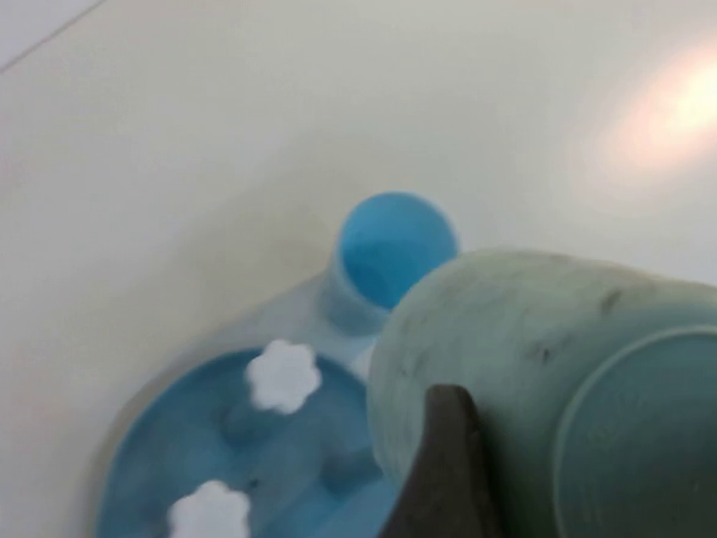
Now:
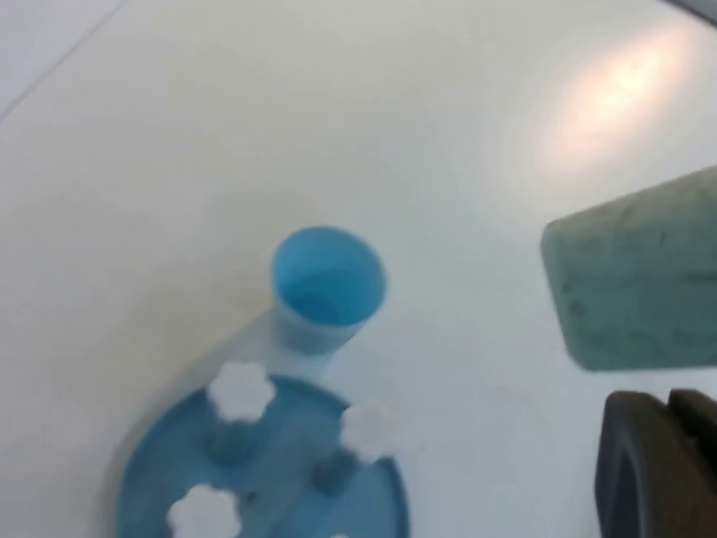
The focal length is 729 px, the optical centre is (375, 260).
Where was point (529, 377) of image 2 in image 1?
hidden
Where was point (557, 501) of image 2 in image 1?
hidden
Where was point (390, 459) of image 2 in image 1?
hidden
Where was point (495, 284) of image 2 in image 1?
hidden
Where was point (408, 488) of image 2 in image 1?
hidden
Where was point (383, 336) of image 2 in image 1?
hidden
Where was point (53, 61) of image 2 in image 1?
out of view
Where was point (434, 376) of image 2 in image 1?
hidden
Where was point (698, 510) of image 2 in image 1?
on the gripper
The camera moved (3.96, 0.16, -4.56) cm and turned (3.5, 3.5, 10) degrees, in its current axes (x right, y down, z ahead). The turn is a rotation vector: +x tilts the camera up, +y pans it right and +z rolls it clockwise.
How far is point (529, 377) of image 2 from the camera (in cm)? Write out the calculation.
Same point in image 1: hidden, so can't triangulate
Estimated depth ≈ 59.3 cm
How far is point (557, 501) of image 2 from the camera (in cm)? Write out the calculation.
Same point in image 1: hidden, so can't triangulate
Estimated depth ≈ 54.7 cm
